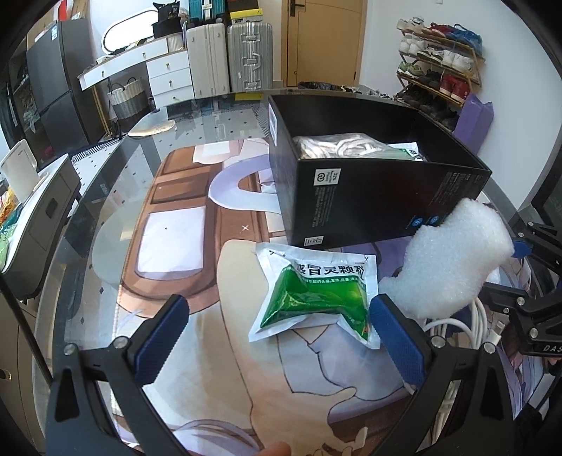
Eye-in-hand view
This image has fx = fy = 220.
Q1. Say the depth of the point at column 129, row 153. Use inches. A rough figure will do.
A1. ~10 inches

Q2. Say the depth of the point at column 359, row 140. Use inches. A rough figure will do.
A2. ~5 inches

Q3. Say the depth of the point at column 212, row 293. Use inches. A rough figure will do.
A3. ~5 inches

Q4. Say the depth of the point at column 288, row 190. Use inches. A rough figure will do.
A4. ~5 inches

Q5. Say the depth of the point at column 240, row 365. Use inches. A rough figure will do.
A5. ~4 inches

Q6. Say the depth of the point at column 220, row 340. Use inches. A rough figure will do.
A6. ~4 inches

